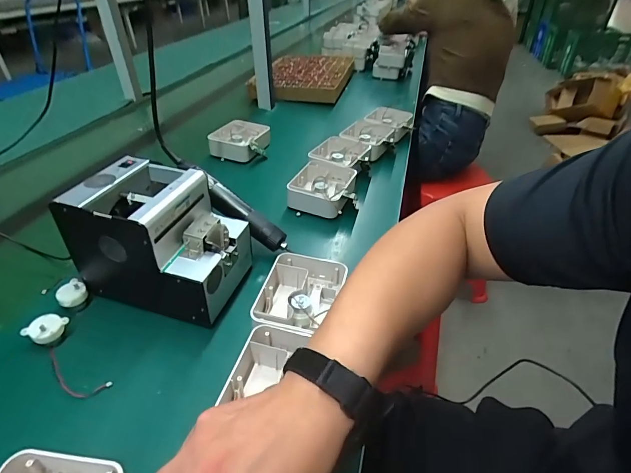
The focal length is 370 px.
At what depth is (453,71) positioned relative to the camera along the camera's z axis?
3.480 ft

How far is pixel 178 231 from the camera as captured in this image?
47.1cm

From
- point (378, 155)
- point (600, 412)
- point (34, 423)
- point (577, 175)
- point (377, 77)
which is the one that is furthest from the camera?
point (377, 77)

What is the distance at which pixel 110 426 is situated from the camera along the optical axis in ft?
1.198

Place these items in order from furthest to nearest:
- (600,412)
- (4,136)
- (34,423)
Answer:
(4,136) > (600,412) > (34,423)

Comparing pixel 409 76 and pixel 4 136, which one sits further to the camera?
pixel 409 76

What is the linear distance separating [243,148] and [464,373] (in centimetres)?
103.0

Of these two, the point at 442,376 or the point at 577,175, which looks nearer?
the point at 577,175

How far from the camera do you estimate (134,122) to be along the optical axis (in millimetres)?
1118

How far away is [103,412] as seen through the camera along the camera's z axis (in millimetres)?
372

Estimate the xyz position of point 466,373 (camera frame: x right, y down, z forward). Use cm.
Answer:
(50.5, 45.7, 125.2)

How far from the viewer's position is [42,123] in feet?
2.582

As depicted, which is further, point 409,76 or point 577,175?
point 409,76

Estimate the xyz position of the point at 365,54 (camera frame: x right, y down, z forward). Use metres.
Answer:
(0.188, -0.686, 1.407)

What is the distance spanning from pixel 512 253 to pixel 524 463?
0.267 metres

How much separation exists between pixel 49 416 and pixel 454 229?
0.427 meters

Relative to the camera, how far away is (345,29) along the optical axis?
154.7 cm

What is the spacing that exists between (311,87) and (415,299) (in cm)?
96.0

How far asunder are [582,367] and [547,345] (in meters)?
0.108

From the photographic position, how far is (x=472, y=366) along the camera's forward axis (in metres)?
1.258

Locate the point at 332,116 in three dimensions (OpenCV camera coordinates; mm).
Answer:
(53, -376, 1170)

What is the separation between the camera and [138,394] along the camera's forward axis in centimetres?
39.0

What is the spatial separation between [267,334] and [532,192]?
0.959 feet
